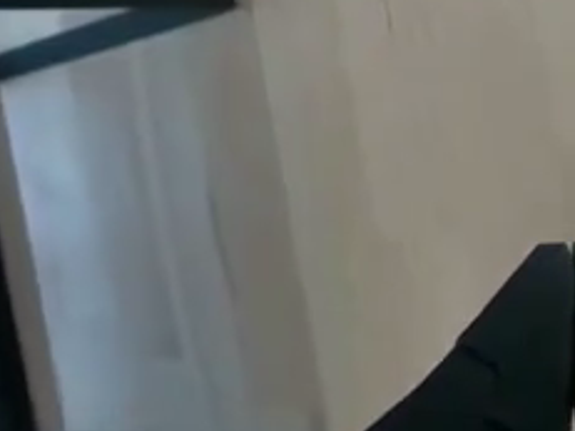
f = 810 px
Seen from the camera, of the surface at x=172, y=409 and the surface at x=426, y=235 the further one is the surface at x=172, y=409.
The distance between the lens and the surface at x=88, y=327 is 51.3 cm.
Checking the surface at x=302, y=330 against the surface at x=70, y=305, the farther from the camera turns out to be the surface at x=70, y=305.
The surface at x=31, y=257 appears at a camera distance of 53.7 cm.
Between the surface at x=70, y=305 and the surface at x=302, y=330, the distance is 17.5 cm.
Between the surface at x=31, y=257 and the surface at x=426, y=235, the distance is 28.4 cm.
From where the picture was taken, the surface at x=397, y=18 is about 33.3 cm away.
